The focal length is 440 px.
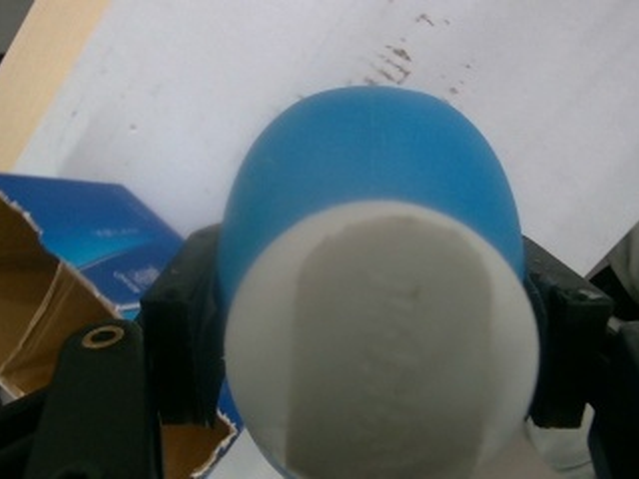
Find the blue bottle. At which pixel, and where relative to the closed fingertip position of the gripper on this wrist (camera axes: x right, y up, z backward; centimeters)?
[372, 290], offset (0.0, 0.0, 5.0)

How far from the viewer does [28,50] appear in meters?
0.450

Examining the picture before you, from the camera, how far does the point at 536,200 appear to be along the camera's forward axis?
366mm

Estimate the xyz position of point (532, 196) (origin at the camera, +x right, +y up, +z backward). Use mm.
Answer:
(179, 36, -366)

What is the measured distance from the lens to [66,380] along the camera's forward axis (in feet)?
0.204

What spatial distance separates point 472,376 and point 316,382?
0.076 ft

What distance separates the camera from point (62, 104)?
1.456 feet

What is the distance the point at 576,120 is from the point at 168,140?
1.195 feet

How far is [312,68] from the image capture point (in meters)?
0.390

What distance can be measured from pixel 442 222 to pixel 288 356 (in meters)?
0.030

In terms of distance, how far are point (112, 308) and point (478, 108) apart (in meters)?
0.320

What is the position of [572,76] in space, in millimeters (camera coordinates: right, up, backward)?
(204, 132, -352)

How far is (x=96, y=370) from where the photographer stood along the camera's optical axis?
64 millimetres

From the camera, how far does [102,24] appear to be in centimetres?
42.6

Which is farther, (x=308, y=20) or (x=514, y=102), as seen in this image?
(x=308, y=20)

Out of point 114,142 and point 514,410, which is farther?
point 114,142

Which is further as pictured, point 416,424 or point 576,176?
point 576,176

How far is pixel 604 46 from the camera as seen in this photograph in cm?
34.6
